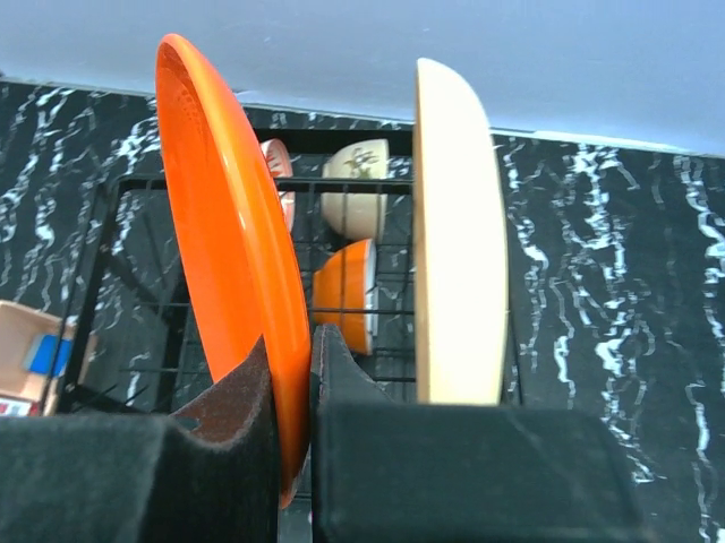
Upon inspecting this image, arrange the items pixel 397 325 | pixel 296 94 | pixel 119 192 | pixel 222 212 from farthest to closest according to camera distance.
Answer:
pixel 296 94 > pixel 397 325 > pixel 119 192 > pixel 222 212

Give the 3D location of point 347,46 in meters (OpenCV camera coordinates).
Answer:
(-0.020, -0.274, 0.600)

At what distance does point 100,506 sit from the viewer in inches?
1.12

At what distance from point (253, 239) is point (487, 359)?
8.8cm

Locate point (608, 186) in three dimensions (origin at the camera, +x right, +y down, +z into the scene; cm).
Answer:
(31.4, -10.9, 65.0)

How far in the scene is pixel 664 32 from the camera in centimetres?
54.6

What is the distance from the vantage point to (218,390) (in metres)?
0.09

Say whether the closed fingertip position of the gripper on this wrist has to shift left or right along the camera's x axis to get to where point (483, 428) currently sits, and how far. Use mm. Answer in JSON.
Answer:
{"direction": "right", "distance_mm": 27}

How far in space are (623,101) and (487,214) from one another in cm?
59.3

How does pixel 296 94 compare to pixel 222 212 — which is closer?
pixel 222 212

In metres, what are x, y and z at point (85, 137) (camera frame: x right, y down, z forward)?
(-0.381, -0.185, 0.648)

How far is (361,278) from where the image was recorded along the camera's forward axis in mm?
450

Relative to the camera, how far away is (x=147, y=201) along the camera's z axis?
0.60m

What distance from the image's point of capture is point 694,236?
62.5 cm

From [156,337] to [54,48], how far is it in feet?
1.44

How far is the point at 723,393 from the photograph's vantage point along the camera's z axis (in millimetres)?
547

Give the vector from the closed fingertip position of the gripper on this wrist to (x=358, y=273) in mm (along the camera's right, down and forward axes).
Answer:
(14, -18, 305)

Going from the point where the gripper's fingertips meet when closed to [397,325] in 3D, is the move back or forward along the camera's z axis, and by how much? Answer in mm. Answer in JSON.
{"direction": "forward", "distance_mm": 414}

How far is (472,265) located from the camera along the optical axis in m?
0.15

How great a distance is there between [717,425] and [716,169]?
0.34m

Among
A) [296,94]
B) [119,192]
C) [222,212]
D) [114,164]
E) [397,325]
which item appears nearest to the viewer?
[222,212]

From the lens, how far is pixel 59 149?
0.64 meters

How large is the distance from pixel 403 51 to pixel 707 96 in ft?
1.21

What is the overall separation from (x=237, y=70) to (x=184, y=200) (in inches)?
19.94

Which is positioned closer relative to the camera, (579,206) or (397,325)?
(397,325)

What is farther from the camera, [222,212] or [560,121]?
[560,121]

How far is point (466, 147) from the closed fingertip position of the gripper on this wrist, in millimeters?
78
